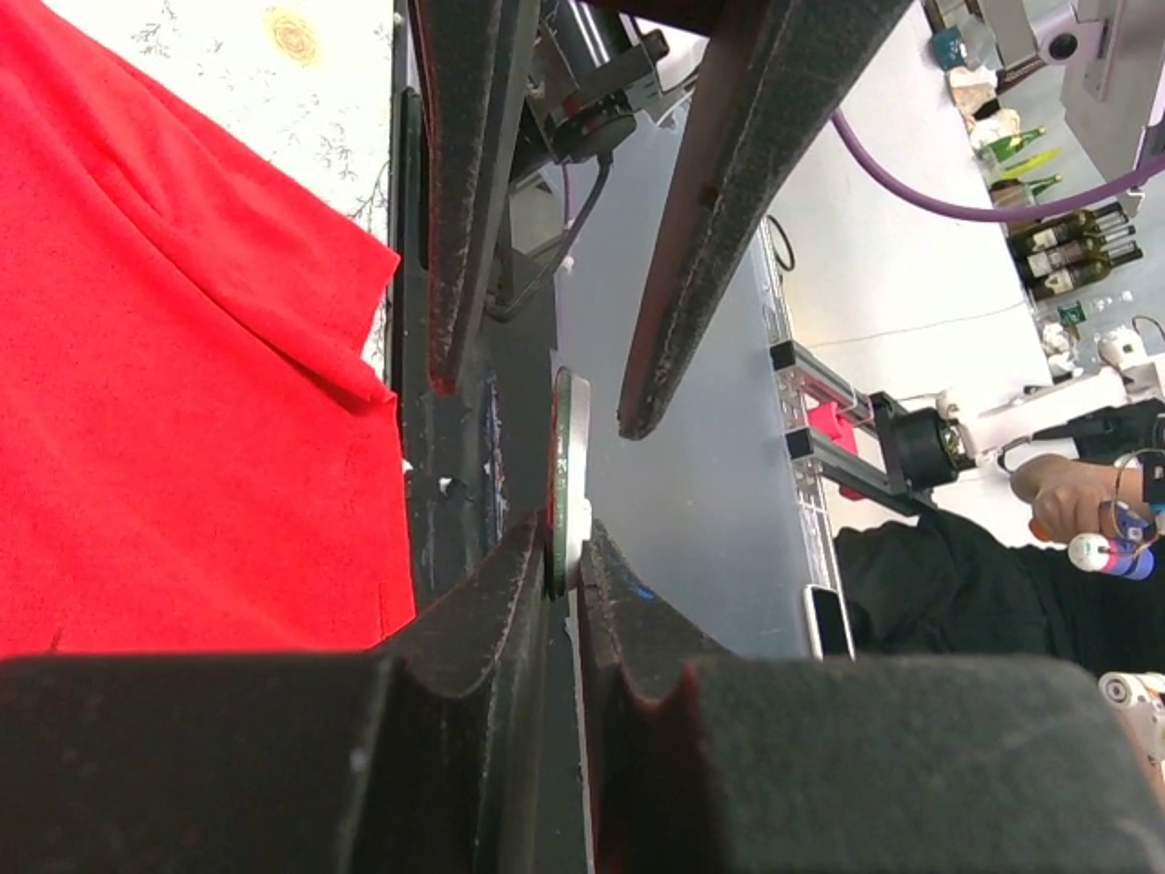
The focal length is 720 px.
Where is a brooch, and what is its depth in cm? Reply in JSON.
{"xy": [570, 477], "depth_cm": 12.2}
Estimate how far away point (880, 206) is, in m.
2.24
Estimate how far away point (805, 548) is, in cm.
72.6
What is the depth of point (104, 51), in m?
0.29
